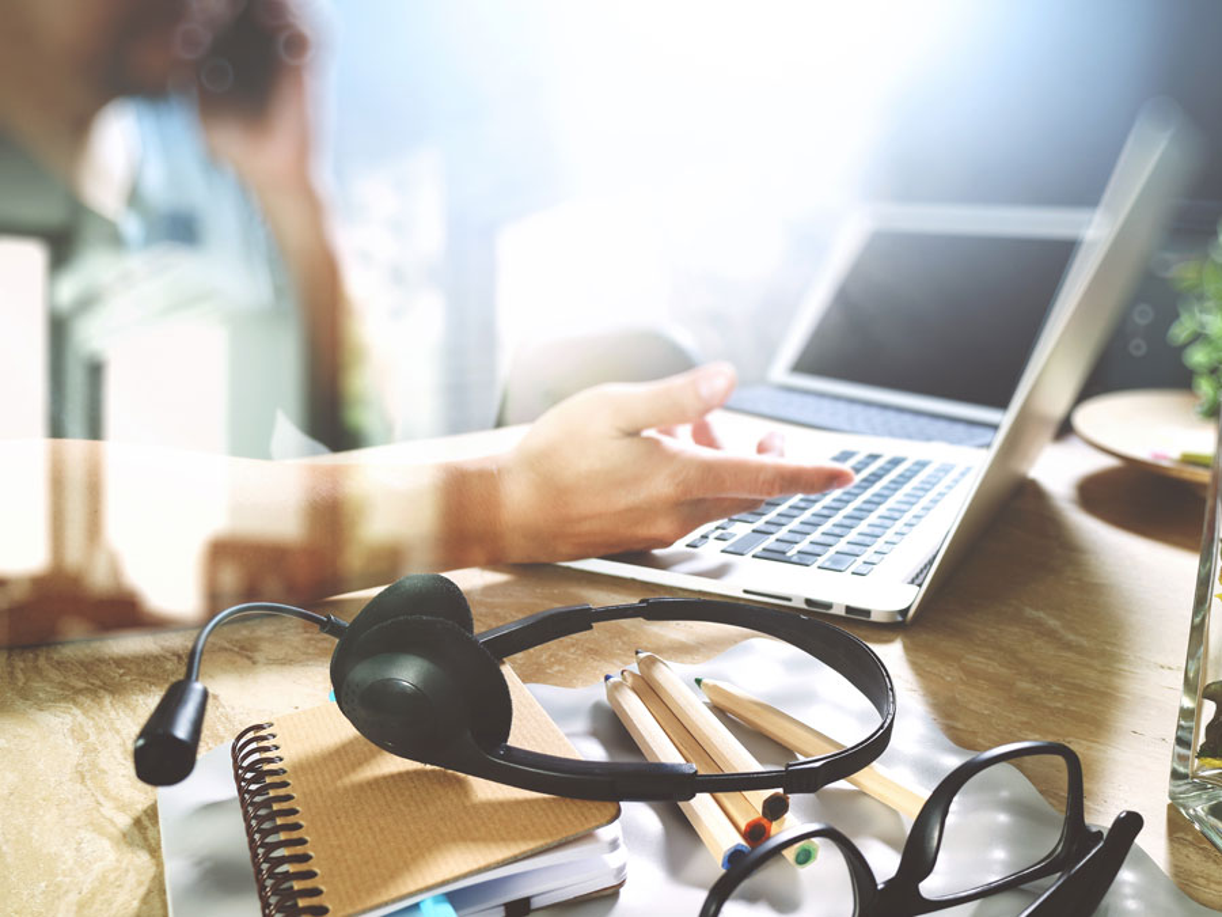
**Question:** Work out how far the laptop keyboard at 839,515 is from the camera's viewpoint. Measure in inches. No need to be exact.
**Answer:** 24in

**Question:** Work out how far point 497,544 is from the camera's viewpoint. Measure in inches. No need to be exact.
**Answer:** 23in

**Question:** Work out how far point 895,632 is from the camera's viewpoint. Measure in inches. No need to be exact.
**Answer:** 21in

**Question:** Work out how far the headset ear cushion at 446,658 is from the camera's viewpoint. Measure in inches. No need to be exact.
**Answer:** 14in

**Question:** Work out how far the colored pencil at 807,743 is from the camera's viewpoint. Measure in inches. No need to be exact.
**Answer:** 17in

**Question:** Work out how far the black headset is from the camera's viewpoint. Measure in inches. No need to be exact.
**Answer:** 14in

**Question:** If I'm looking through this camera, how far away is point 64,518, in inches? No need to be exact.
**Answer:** 21in

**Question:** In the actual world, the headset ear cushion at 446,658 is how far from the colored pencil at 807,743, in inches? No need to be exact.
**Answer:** 5in

